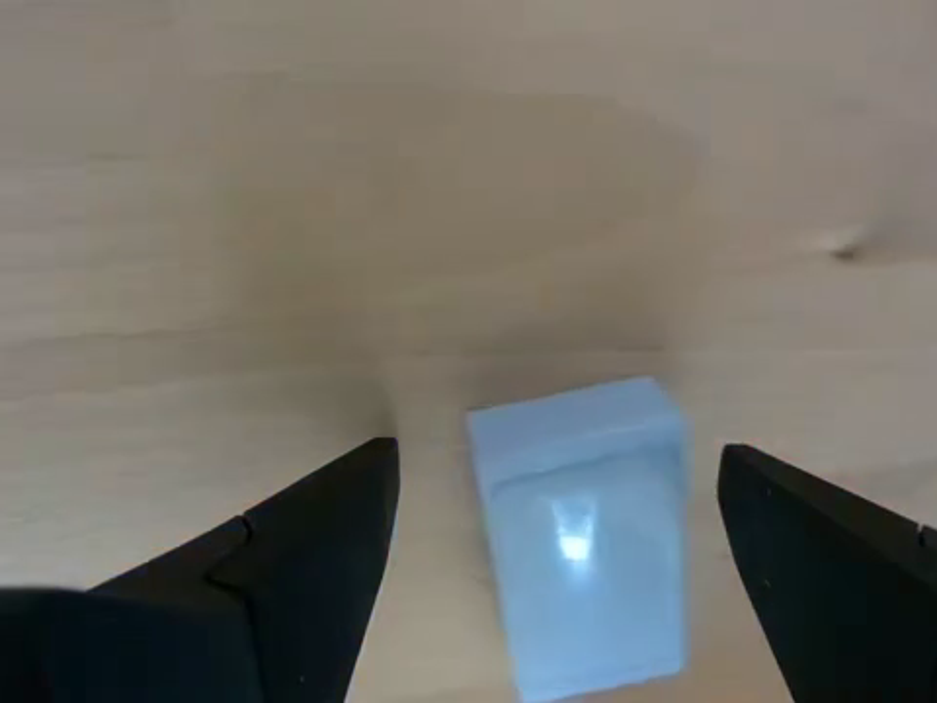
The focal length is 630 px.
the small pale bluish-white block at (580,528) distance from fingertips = 1.1 centimeters
